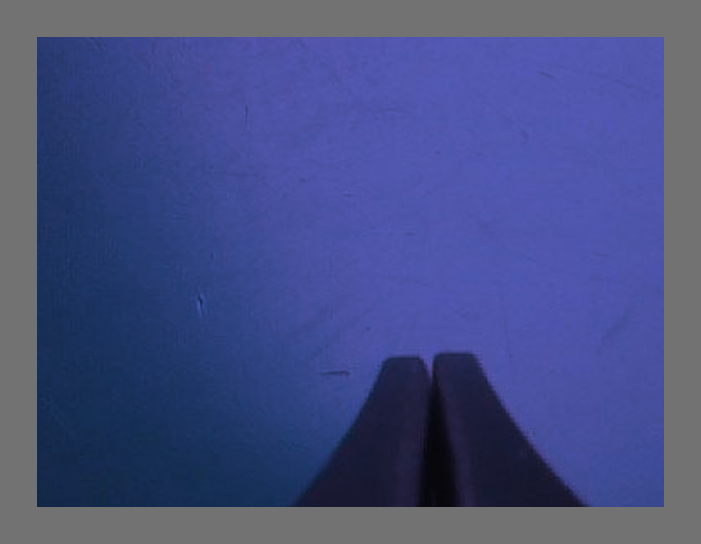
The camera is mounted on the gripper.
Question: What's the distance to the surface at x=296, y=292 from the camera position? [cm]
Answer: Estimated at 28.7 cm.

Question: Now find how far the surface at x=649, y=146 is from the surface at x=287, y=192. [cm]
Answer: Close to 13.6 cm.

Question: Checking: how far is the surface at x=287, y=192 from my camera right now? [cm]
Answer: It's about 29.5 cm away.

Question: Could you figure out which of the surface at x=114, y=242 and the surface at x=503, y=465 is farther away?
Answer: The surface at x=114, y=242, I'd say.

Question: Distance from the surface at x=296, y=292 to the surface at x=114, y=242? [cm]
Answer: Roughly 6.3 cm.

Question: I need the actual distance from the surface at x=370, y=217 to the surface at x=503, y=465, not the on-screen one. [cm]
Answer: Around 21.1 cm.

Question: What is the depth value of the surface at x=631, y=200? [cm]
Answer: About 29.6 cm from the camera.

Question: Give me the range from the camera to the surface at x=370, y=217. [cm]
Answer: 29.3 cm, roughly.

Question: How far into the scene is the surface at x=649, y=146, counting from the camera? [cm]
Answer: I'd estimate 30.1 cm.

